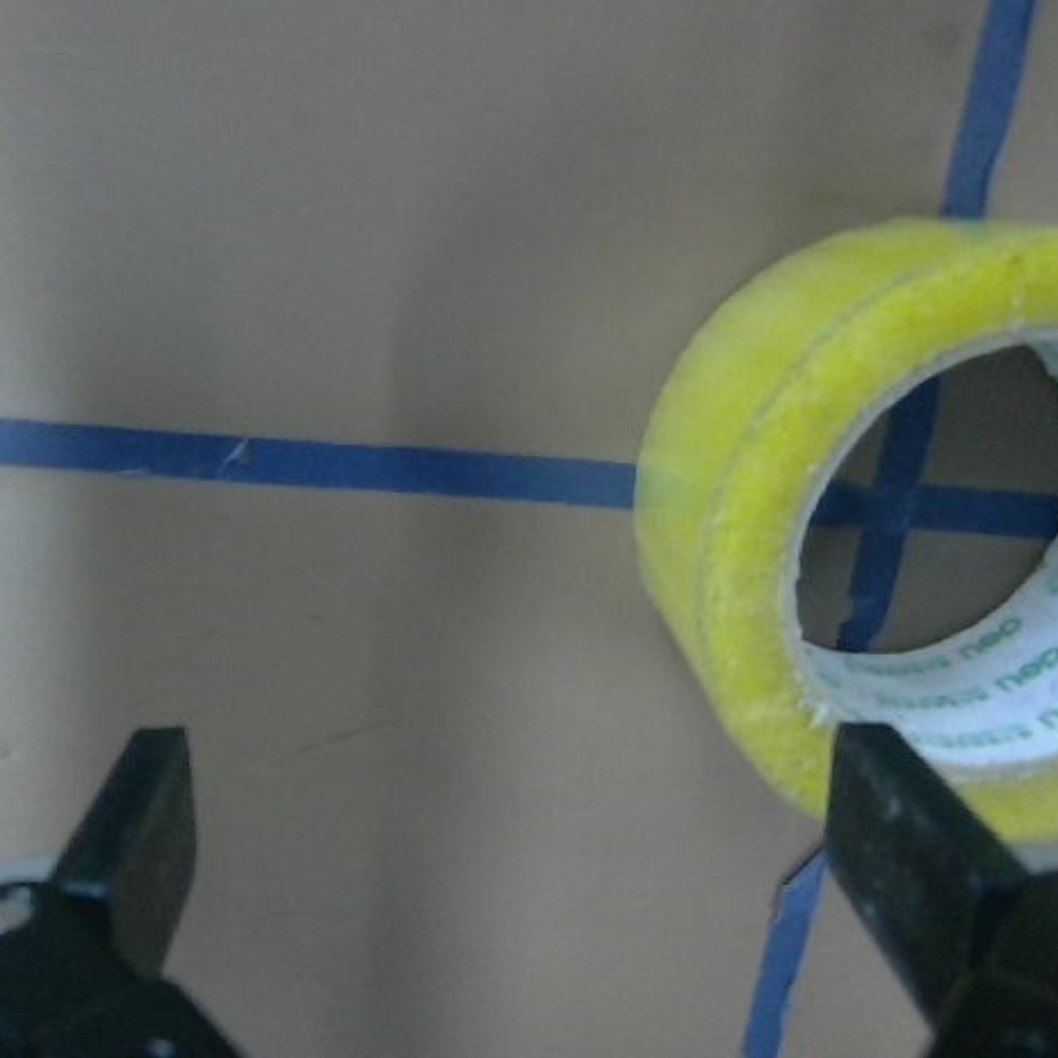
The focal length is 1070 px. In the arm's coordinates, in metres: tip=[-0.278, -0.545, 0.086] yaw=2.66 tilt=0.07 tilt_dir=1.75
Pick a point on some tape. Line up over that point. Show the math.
Tape: pixel (1022, 705)
Where the gripper would land: (476, 596)
Offset right in the picture ≈ 0.106 m
Offset up in the picture ≈ -0.015 m
Picture right, in the arm's axes = (cos(yaw), sin(yaw)) = (cos(2.66), sin(2.66)) = (-0.886, 0.463)
Picture up, in the arm's axes = (-sin(yaw), cos(yaw)) = (-0.463, -0.886)
Move = offset right × picture right + offset up × picture up = 0.106 × (-0.886, 0.463) + (-0.015) × (-0.463, -0.886) = (-0.087, 0.062) m
New position = tip + move = (-0.278, -0.545) + (-0.087, 0.062) = (-0.365, -0.483) m
Length of the move = √((-0.087)² + 0.062²) = 0.107 m
Lined up to begin with (within 0.02 m)? 0.107 ≥ 0.02, so no
